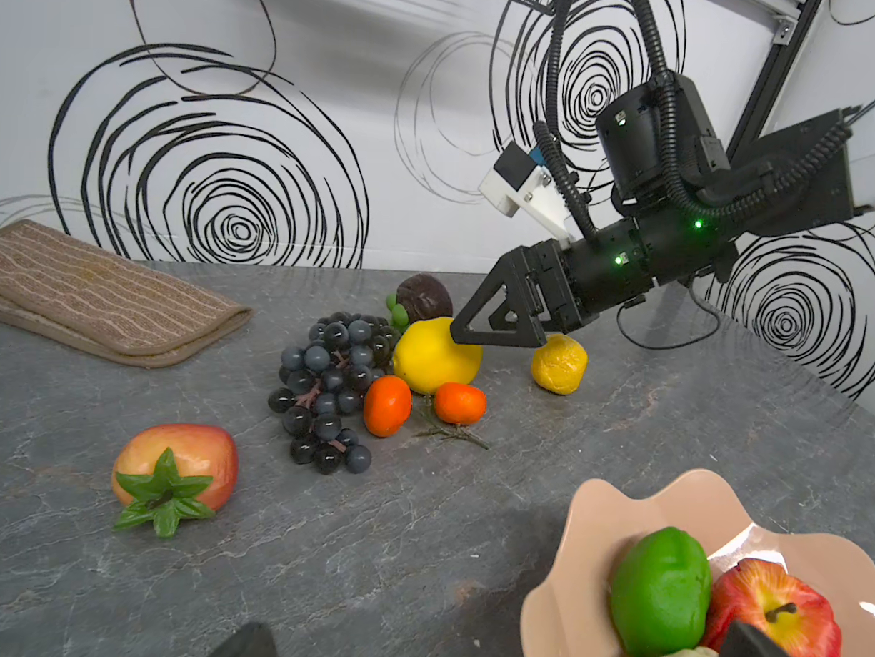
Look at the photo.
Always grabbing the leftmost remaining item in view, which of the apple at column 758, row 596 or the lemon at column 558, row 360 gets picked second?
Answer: the apple
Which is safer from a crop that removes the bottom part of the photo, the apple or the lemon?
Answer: the lemon
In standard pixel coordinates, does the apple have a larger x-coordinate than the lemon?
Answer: yes
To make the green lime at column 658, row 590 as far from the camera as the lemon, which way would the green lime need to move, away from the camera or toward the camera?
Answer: away from the camera
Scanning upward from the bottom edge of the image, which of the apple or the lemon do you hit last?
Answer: the lemon
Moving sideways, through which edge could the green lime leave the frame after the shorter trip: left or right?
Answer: right
